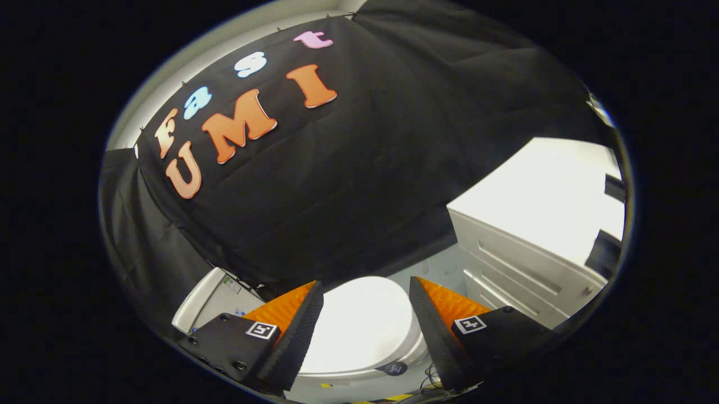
Q: Work out how far pixel x=464, y=219 is from the camera's viewpoint. [cm] Tell me briefly.
A: Somewhere near 29.5 centimeters.
Q: Which is further into the scene, pixel x=346, y=121 or pixel x=471, y=240? Tell me briefly.
A: That's pixel x=346, y=121.
Q: Would you say pixel x=495, y=292 is behind pixel x=335, y=89, depth-wise, from the camera's view?
A: No
Q: What distance is pixel x=476, y=144 from the camera at? [cm] Tell me briefly.
A: About 76.8 centimeters from the camera.
Q: Along the viewing direction, how far away is pixel x=395, y=151? [cm] Tell me briefly.
A: It's 84.5 centimeters away.
Q: How far apart, point to point, are pixel x=395, y=151 and pixel x=495, y=292? [cm] Tell me briefly.
A: roughly 78.4 centimeters
Q: Measure pixel x=335, y=89 to pixel x=346, y=121, straight line. [cm] Tell me briefly.
A: The distance is about 21.1 centimeters.
